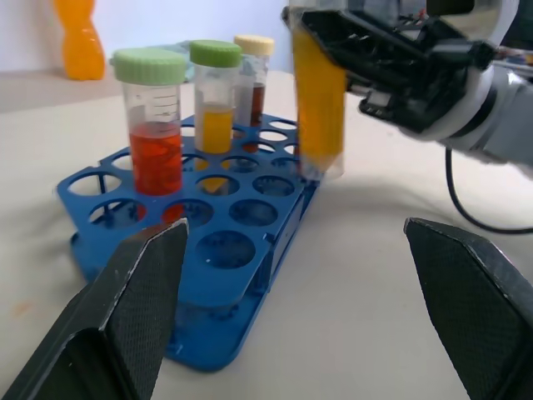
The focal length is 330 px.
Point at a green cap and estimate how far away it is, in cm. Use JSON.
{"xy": [148, 67], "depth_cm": 15.1}
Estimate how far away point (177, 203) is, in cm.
19.0
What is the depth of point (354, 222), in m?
0.27
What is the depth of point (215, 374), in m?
0.15
